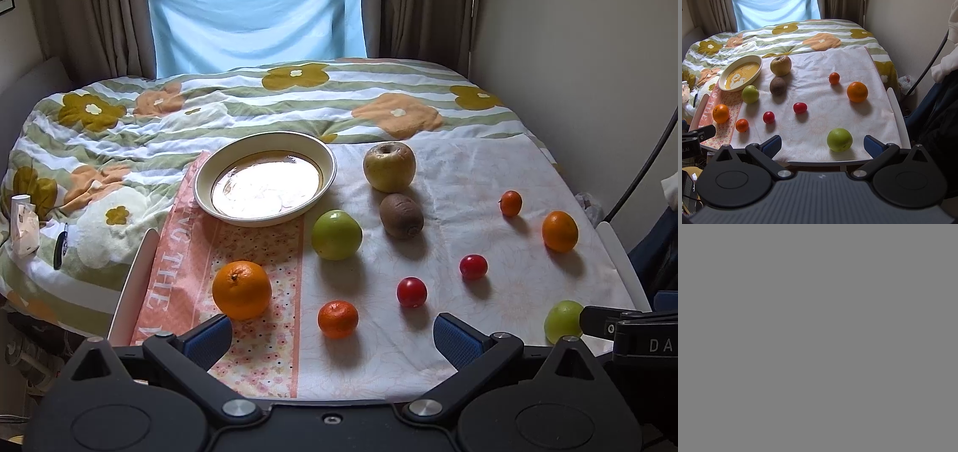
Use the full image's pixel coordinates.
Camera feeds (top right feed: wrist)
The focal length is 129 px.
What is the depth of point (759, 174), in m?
0.052
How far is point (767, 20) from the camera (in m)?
1.336
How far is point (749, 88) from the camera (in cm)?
33.2
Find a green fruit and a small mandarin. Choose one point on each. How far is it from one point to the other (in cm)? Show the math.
Green fruit: pixel (839, 139), depth ≈ 25.1 cm
Small mandarin: pixel (834, 78), depth ≈ 37.7 cm
Difference in the image plane ≈ 15.0 cm
Depth difference = 37.7 − 25.1 = 12.6 cm
Straight-line distance = √(difference in the image plane² + depth difference²) = √(15.0² + 12.6²) = 19.6 cm
